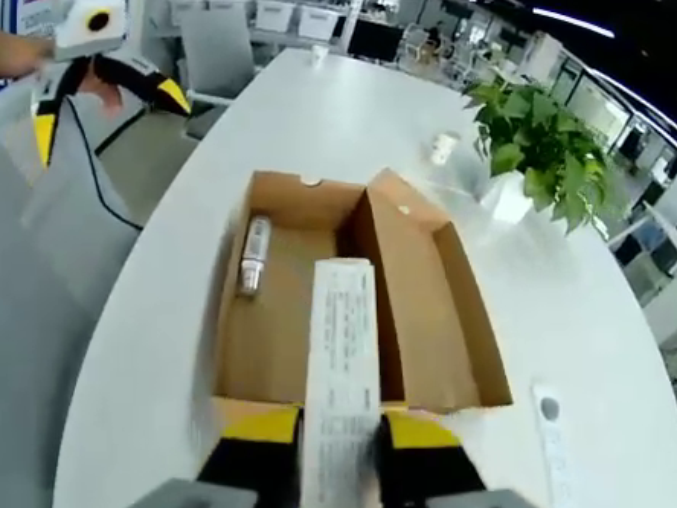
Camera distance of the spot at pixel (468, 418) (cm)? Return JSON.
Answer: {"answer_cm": 32.3}
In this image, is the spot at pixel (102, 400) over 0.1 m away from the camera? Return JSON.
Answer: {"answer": true}
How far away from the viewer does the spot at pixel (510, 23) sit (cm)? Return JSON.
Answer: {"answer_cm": 457.9}
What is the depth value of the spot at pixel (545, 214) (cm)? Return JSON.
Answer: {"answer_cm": 76.2}
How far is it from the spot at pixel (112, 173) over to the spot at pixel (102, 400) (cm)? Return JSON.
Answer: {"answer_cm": 185.8}
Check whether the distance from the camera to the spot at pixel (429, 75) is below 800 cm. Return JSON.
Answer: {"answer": true}
